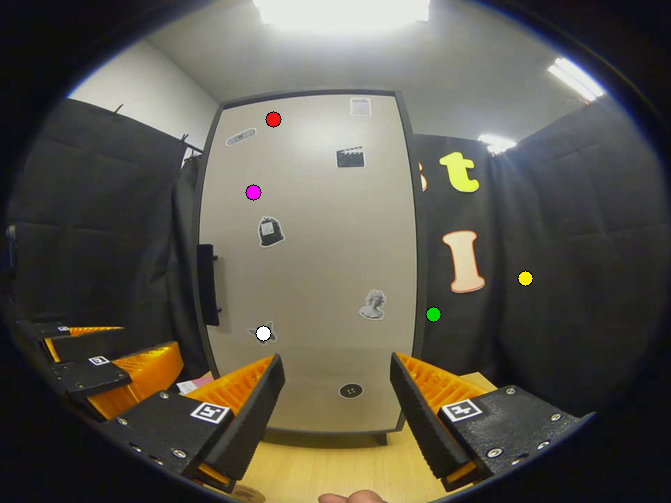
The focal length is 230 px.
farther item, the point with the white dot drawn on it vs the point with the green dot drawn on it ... The point with the green dot drawn on it
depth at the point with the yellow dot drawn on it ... 59.0 centimeters
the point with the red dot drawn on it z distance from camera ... 33.2 centimeters
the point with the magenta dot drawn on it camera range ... 32.7 centimeters
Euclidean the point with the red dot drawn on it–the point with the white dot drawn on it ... 41.9 centimeters
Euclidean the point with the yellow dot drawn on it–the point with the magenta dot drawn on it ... 88.5 centimeters
